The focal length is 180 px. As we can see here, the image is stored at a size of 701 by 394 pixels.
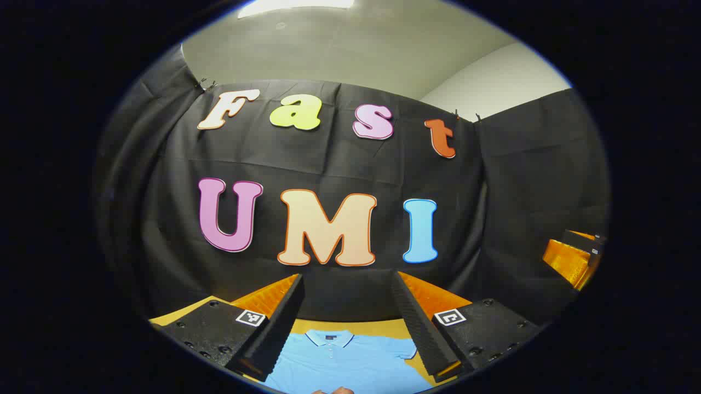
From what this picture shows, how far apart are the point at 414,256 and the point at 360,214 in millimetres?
275

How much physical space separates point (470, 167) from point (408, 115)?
1.429ft

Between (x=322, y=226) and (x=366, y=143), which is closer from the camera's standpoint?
(x=322, y=226)

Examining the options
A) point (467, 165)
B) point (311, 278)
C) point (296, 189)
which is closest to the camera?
point (311, 278)

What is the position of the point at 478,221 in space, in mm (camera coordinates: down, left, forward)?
(112, -572, 625)

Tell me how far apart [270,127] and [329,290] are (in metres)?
0.790

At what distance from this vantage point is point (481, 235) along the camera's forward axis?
24.04 inches

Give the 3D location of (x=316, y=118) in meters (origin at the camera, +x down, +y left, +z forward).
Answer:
(-0.417, 0.153, 0.704)

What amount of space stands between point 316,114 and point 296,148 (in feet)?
0.745

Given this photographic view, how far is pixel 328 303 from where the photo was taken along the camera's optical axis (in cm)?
53.9

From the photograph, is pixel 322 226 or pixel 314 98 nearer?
pixel 322 226

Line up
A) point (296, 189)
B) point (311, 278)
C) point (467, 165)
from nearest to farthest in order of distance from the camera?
point (311, 278)
point (296, 189)
point (467, 165)

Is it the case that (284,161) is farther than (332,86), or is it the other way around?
(332,86)

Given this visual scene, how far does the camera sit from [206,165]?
0.562 metres

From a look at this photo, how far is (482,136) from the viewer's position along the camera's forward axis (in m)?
0.687

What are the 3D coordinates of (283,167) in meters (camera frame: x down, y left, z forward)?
(-0.139, 0.253, 0.626)

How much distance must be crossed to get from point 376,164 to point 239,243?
628mm

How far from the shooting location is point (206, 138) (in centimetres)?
58.1

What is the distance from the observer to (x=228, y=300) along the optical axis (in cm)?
47.7

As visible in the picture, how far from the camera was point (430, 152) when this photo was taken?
718 millimetres

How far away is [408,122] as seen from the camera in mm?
761

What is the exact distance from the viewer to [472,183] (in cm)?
67.3

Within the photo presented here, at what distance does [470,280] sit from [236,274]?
3.284 ft
